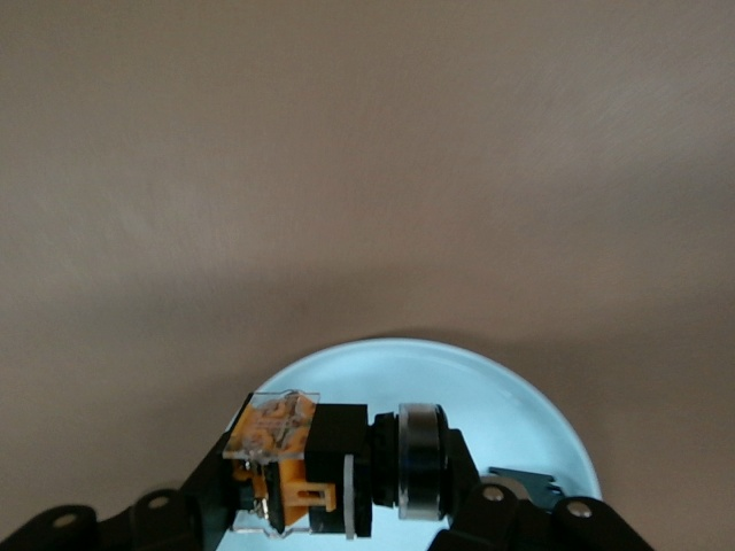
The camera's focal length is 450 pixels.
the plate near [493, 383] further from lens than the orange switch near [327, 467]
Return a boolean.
True
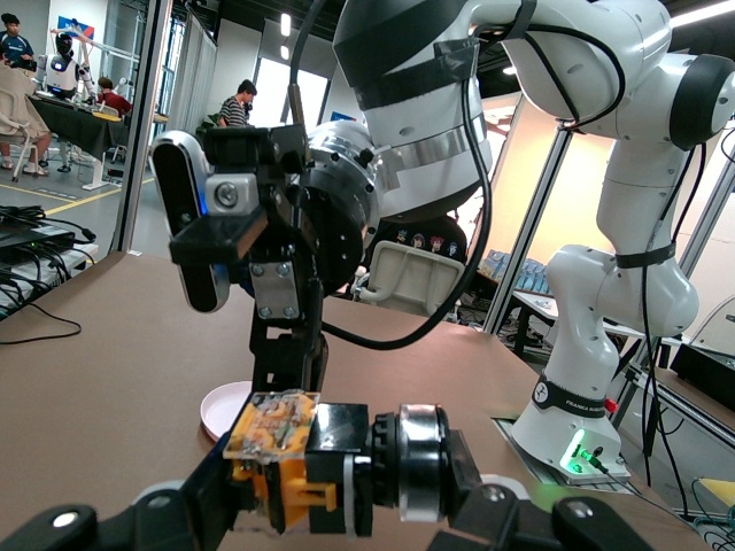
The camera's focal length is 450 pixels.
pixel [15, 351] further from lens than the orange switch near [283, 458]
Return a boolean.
True
